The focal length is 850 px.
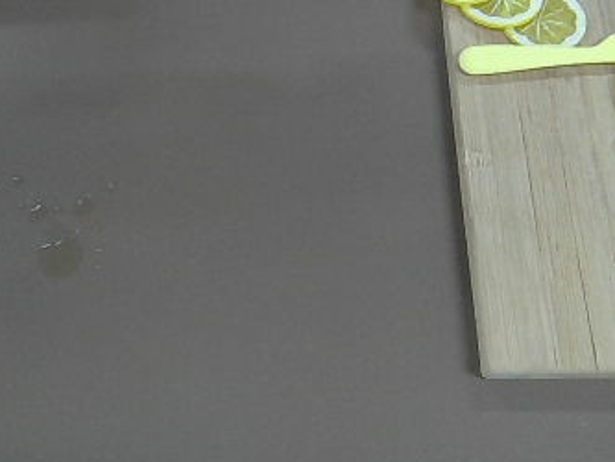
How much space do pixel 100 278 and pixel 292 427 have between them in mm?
157

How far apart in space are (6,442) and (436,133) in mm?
344

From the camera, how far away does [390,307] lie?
0.544 meters

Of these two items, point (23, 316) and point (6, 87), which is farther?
point (6, 87)

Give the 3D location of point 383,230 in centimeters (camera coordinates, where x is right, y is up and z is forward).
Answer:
(4.9, 0.1, 56.6)

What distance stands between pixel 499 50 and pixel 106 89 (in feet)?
0.923

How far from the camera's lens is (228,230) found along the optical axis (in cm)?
56.7

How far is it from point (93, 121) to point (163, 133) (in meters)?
0.053

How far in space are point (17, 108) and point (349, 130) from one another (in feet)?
0.793

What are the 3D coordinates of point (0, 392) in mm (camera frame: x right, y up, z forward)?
(-189, -100, 521)

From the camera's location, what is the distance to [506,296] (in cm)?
53.0

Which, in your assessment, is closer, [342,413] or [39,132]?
[342,413]

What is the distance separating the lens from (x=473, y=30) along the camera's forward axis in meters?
0.611

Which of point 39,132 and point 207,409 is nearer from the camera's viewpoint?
point 207,409

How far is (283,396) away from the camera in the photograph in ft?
1.709

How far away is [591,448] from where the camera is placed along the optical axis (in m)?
0.509

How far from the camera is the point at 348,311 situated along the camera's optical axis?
543 millimetres

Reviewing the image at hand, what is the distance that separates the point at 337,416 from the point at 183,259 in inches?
5.53

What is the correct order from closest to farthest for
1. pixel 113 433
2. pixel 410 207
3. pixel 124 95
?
pixel 113 433
pixel 410 207
pixel 124 95

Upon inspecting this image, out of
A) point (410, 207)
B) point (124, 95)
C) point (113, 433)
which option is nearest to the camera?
point (113, 433)

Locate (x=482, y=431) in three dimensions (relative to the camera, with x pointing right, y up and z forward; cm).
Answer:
(10.2, -11.7, 51.3)

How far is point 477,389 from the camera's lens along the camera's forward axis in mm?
523

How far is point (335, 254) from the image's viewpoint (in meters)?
0.559
